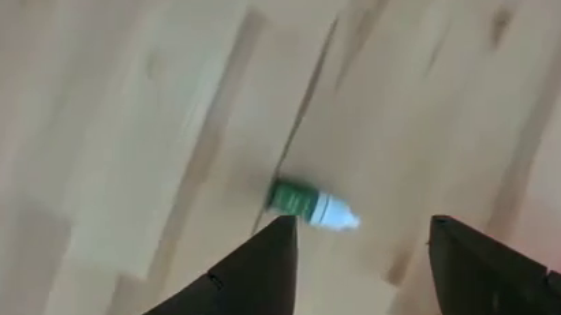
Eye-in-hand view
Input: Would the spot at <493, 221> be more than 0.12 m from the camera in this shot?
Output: Yes
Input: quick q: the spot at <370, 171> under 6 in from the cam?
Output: No
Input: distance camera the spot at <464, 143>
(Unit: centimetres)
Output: Depth: 23.4 cm.
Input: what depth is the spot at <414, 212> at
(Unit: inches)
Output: Close to 9.4 in.
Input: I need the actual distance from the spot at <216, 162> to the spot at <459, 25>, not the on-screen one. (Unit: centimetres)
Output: Estimated: 14.8 cm.
